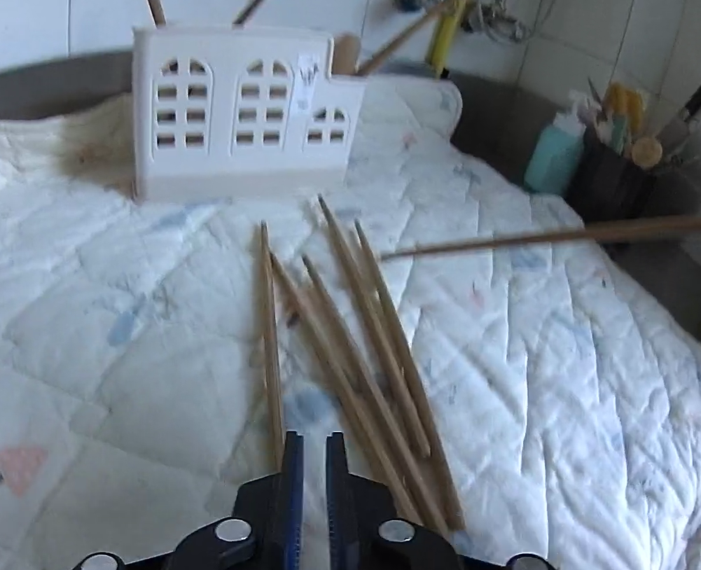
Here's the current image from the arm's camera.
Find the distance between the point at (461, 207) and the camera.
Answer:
0.425 m
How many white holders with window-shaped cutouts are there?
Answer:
Just one.
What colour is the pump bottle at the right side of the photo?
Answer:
The pump bottle is teal.
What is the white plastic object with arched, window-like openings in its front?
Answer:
It is a holder for utensils such as chopsticks.
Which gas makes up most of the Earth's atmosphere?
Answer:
Nitrogen makes up most of the Earth's atmosphere.
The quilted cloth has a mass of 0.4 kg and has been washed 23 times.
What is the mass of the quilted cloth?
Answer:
The quilted cloth has a mass of 0.4 kg.
